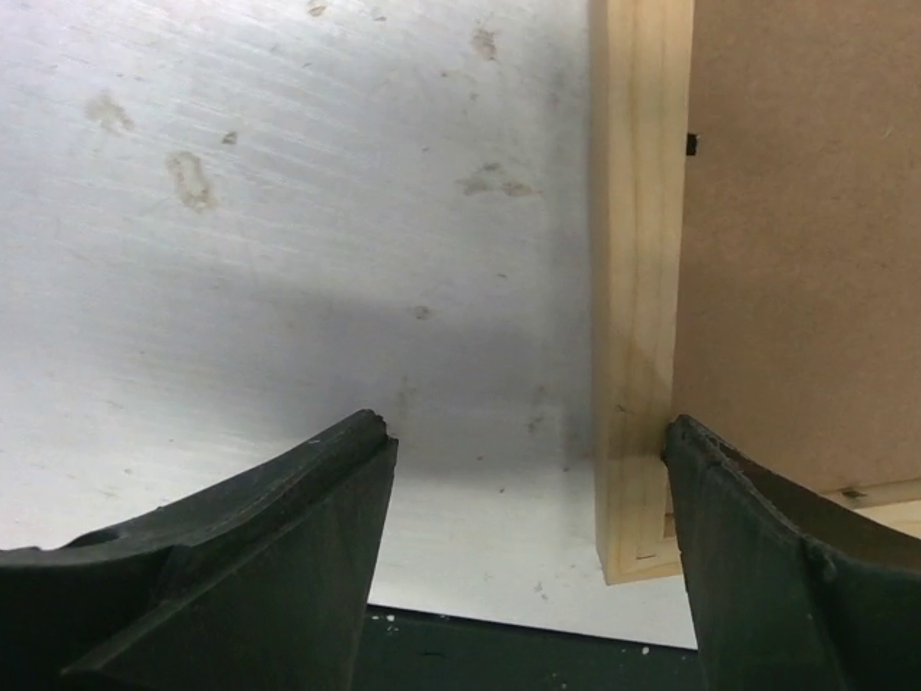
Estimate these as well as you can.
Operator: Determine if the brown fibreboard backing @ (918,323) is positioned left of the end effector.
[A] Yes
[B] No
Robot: [B] No
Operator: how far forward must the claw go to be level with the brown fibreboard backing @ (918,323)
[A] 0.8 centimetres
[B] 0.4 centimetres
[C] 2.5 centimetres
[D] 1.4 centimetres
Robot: [C] 2.5 centimetres
